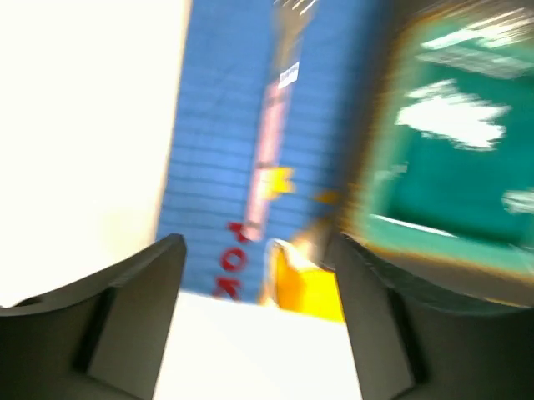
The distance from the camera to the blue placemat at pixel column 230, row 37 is 22 cm.
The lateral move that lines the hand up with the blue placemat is 2 cm left.
